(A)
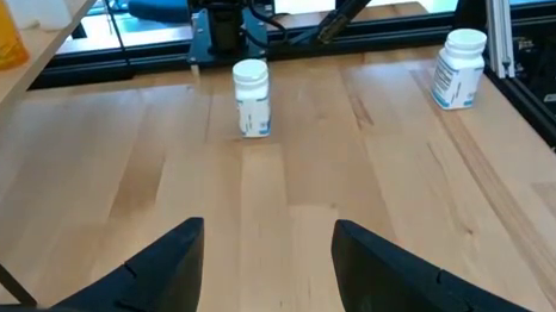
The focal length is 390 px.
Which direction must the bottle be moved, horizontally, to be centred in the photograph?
Left.
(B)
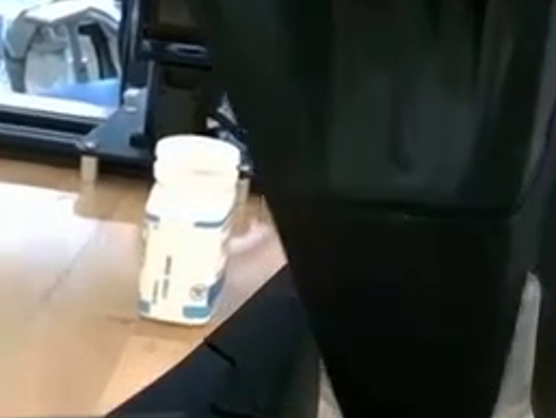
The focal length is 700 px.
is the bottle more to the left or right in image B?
Left.
